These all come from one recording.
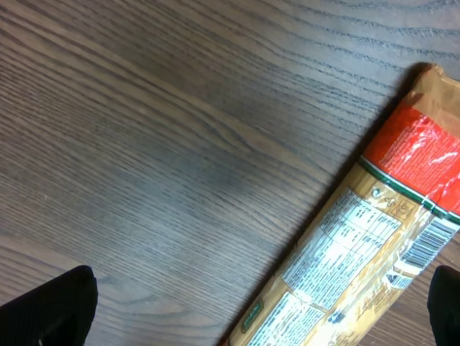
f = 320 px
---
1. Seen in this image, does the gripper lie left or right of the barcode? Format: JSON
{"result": "left"}
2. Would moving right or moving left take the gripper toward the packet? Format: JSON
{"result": "right"}
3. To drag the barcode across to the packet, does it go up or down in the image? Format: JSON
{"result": "up"}
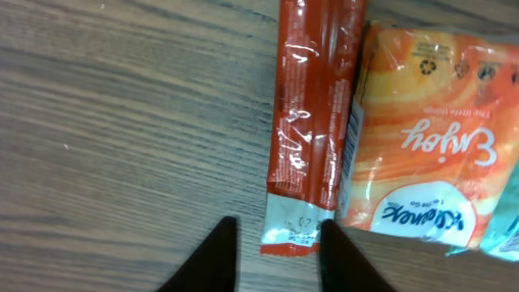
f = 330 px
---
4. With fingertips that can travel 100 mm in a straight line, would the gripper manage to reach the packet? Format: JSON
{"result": true}
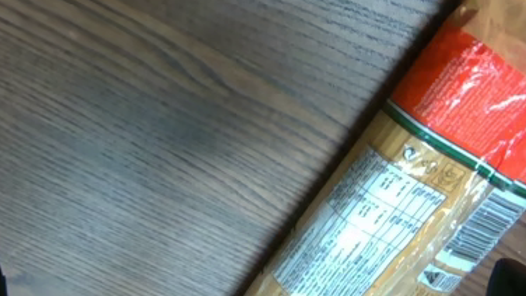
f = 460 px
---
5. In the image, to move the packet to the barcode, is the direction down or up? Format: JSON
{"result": "down"}
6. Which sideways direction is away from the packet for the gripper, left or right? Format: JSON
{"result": "left"}
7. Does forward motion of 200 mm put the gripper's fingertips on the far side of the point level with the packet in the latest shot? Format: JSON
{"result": true}
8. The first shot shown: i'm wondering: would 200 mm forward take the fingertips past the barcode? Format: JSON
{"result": true}
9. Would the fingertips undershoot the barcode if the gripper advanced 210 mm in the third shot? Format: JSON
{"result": false}
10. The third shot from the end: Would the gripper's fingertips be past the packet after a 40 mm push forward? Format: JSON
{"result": false}
